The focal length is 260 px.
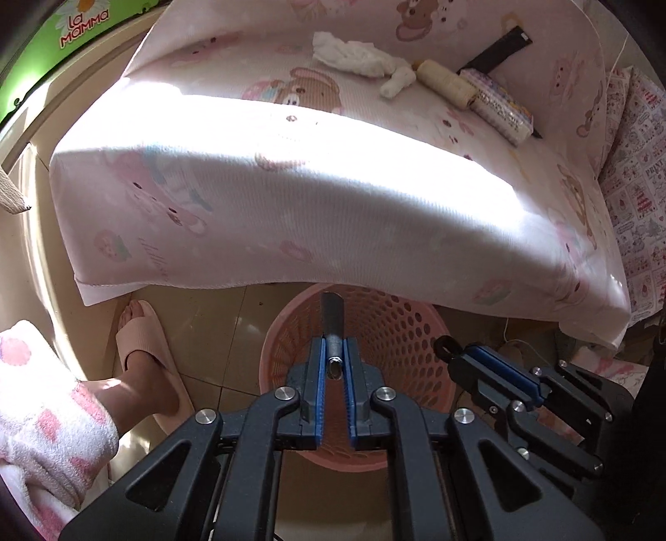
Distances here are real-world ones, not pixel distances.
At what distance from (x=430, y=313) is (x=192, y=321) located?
428mm

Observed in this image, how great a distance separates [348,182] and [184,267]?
0.139 meters

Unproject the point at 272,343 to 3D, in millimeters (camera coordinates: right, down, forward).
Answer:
(-64, 71, 262)

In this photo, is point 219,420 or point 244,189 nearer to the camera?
point 219,420

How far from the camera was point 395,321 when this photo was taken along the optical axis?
38.3 cm

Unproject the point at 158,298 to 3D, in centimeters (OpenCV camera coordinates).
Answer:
(-36.0, 4.3, 44.4)

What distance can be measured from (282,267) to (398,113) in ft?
0.384

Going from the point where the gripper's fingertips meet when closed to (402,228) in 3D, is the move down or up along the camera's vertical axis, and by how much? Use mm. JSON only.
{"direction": "up", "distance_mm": 55}

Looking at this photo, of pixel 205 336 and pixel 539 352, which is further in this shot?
pixel 539 352

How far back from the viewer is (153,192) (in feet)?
0.321

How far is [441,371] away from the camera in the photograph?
314mm

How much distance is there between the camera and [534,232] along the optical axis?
0.111 metres

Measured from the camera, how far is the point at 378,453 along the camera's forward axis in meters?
0.262

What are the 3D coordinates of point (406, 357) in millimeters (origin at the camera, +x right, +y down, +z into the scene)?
(123, 131, 392)

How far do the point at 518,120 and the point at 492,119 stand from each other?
0.023m

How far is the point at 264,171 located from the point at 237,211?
0.083 feet

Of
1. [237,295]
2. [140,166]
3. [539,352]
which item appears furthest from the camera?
[539,352]

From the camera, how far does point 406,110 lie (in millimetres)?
124

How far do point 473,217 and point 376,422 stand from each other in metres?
0.094

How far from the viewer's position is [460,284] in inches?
5.12

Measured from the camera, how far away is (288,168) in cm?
9.0

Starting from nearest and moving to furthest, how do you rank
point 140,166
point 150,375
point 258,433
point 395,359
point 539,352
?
1. point 258,433
2. point 140,166
3. point 150,375
4. point 395,359
5. point 539,352

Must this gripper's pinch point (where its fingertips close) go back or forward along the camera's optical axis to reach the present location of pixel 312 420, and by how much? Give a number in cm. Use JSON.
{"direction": "back", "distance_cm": 5.9}

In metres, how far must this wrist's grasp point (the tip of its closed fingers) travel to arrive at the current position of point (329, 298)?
0.027

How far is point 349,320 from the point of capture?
17.53 inches

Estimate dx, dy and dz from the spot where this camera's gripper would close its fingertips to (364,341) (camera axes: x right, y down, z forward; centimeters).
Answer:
(6.5, 8.9, 35.6)

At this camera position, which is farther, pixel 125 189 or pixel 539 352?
pixel 539 352
